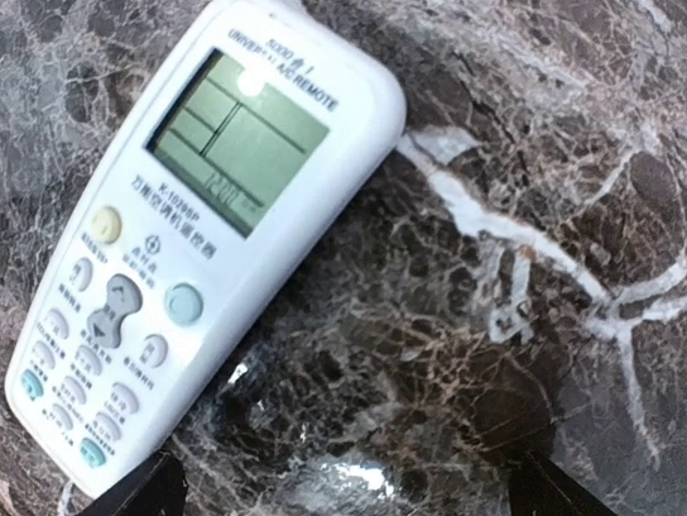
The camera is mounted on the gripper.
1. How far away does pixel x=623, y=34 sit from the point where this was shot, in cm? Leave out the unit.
8.1
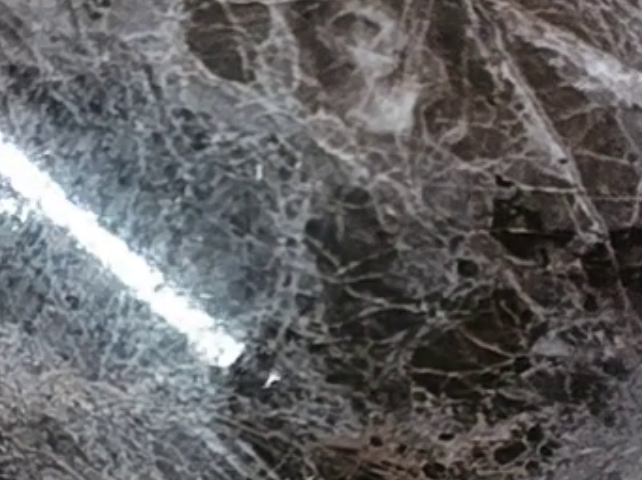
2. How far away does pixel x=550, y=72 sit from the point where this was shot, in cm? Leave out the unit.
9.1
